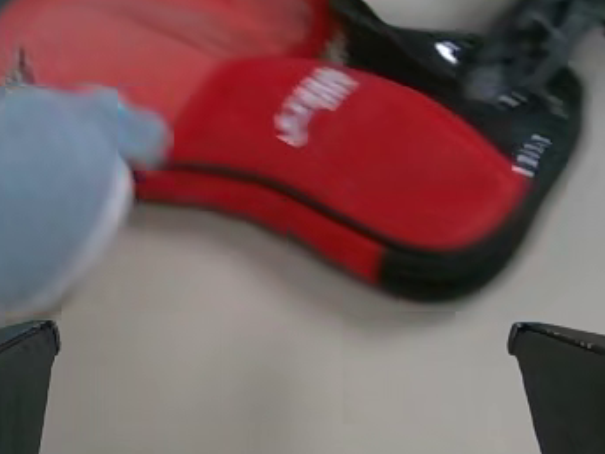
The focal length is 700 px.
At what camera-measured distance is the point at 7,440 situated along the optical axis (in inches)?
3.00

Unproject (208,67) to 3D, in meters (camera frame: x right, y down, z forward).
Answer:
(-0.039, -0.064, 0.285)

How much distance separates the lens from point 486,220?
0.767 feet

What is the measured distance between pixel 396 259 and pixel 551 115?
9.2 cm

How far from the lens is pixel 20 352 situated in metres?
0.084

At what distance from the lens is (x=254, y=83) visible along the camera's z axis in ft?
0.872

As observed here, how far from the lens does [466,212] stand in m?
0.235

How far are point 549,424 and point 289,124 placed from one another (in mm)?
174

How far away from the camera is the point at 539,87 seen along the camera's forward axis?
0.278m

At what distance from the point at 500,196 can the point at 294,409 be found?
9.8 centimetres

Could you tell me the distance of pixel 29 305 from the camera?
0.668 ft

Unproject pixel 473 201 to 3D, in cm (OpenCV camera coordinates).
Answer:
(5.5, -0.8, 23.6)

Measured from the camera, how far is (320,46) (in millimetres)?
301

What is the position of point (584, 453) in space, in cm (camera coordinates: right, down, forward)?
(3.4, 2.8, 8.7)

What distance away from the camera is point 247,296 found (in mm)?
234

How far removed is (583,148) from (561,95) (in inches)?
0.85

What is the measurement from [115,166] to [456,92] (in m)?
0.135

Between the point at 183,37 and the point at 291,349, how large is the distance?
14.9 cm
